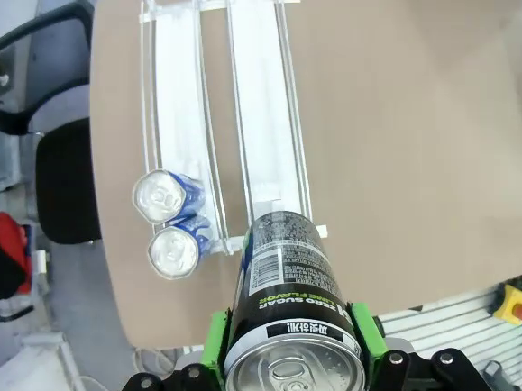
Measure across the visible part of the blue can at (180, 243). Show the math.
True span ≈ 4.8 cm
Edge pixels: (171, 225), (193, 269)
Span in the image = √((193 − 171)² + (269 − 225)²) = 49 px
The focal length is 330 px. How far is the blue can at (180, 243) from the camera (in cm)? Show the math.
Distance = focal length × true span ÷ span in the image = 330 × 4.8 ÷ 49 = 32.3 cm
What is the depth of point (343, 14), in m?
0.422
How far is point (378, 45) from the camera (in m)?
0.433
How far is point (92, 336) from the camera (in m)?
1.350
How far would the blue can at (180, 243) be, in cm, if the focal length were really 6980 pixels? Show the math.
Distance = focal length × true span ÷ span in the image = 6980 × 4.8 ÷ 49 = 683.8 cm
